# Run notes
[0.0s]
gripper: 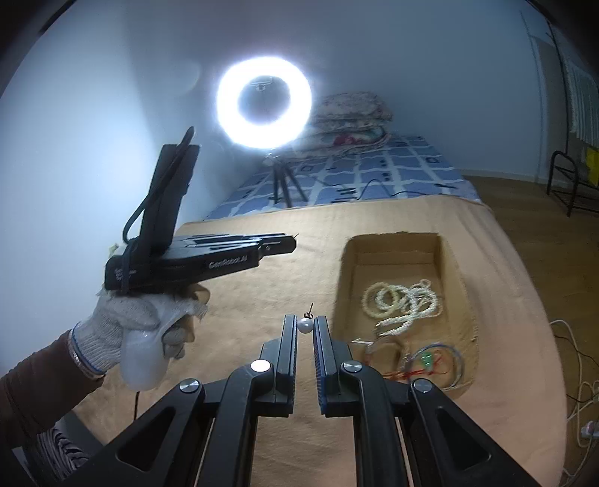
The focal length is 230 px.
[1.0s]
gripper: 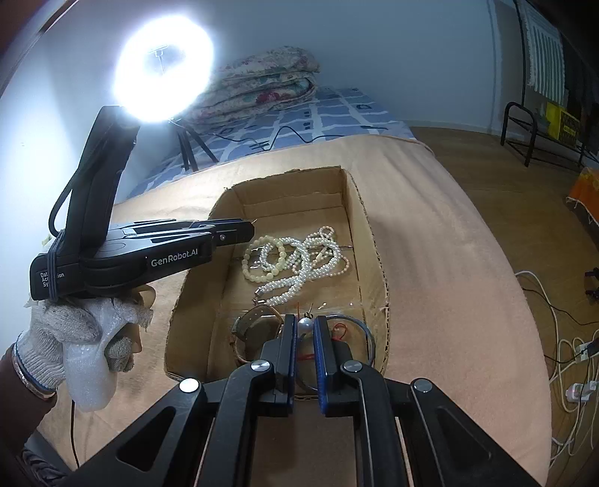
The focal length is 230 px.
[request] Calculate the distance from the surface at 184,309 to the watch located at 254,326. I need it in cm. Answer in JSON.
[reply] {"answer_cm": 7.1}
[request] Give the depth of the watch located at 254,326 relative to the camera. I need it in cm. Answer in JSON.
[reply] {"answer_cm": 21.6}
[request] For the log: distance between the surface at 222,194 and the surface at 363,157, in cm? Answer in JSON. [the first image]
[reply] {"answer_cm": 69.3}
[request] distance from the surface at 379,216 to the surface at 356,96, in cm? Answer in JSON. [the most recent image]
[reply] {"answer_cm": 103.1}
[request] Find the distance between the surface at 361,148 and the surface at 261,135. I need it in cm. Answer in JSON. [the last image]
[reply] {"answer_cm": 41.3}
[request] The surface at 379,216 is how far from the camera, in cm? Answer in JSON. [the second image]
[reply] {"answer_cm": 29.9}
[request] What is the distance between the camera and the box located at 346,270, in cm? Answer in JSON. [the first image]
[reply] {"answer_cm": 35.8}
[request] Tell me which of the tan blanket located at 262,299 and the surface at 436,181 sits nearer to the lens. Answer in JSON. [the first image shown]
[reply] {"answer": "tan blanket located at 262,299"}
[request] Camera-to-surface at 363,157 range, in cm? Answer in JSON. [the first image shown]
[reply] {"answer_cm": 100.0}
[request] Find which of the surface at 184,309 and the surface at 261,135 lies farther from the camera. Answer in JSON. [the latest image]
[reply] {"answer": "surface at 261,135"}
